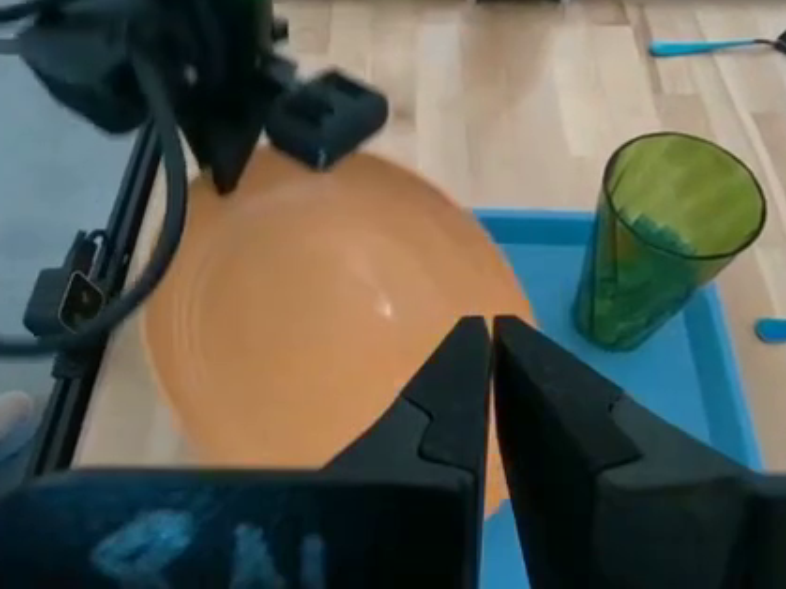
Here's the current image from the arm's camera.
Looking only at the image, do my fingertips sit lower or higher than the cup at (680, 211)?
The fingertips are lower in the image.
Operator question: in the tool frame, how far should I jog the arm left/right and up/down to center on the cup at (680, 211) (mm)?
Shift 158 millimeters to the right and 59 millimeters down.
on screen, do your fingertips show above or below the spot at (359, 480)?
In the camera image, the fingertips are above the spot at (359, 480).
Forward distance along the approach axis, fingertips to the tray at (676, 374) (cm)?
29.5 centimeters from the fingertips.
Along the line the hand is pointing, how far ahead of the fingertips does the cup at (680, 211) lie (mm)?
286 millimeters ahead.
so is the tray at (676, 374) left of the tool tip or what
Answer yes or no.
no
